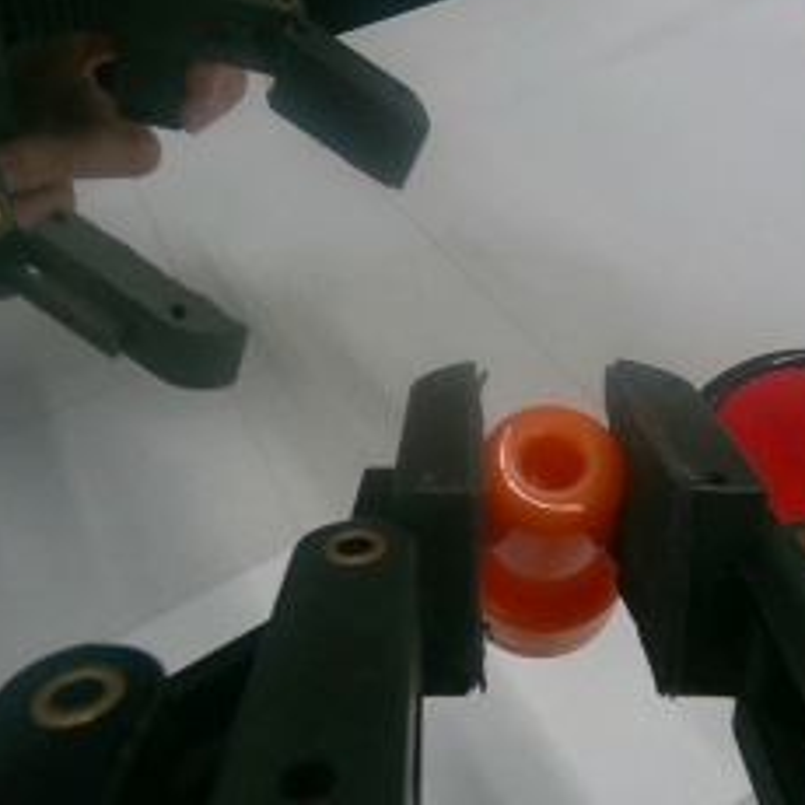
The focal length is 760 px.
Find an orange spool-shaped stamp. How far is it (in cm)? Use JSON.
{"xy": [554, 460], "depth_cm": 9.3}
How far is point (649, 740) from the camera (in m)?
0.156
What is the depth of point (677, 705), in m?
0.160
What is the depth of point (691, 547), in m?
0.074
